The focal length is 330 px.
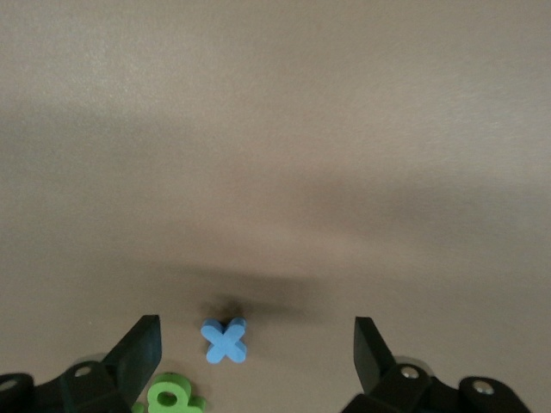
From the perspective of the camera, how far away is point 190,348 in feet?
0.633

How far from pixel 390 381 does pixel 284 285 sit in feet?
0.293

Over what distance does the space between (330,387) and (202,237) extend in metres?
0.117

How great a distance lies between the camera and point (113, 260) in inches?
7.19

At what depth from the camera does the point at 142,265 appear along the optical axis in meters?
0.183

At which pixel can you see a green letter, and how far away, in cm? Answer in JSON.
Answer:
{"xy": [172, 397], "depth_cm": 19.8}

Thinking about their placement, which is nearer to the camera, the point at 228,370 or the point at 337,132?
the point at 337,132

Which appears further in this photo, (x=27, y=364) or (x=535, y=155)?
(x=27, y=364)

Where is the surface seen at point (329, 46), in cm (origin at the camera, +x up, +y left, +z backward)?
(7.8, -2.4, -15.9)

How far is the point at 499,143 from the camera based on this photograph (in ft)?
0.546

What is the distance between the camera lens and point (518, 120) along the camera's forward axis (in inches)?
6.46

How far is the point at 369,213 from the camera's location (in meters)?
0.175

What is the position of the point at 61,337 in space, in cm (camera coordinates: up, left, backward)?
(-7.4, 12.6, -19.3)

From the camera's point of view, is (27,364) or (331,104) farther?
(27,364)

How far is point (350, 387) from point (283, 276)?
8.1cm

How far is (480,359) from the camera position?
0.628ft

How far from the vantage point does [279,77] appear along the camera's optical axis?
0.532 feet

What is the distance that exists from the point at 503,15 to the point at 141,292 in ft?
0.753
